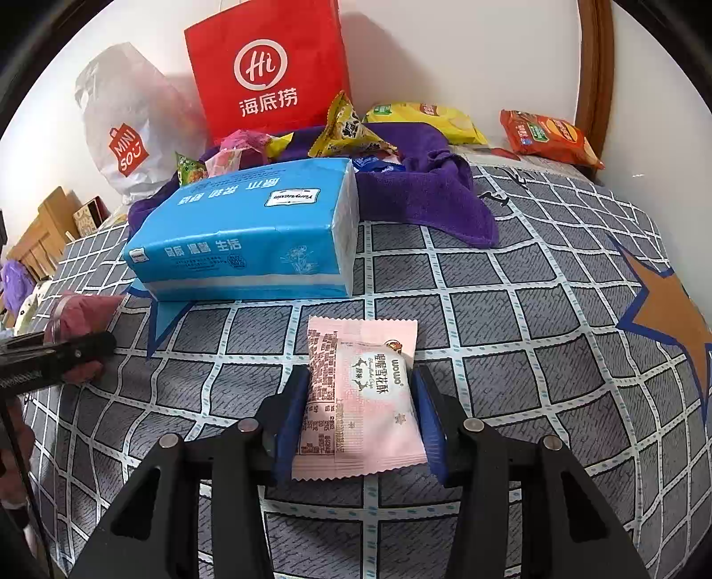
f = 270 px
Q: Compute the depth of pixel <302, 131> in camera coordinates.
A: 13.1 inches
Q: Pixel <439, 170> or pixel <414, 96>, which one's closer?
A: pixel <439, 170>
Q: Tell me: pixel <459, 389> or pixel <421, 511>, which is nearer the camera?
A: pixel <421, 511>
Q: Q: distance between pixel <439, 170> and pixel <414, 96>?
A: 12.9 inches
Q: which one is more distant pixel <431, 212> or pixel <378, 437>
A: pixel <431, 212>
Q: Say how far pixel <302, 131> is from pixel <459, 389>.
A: 15.0 inches
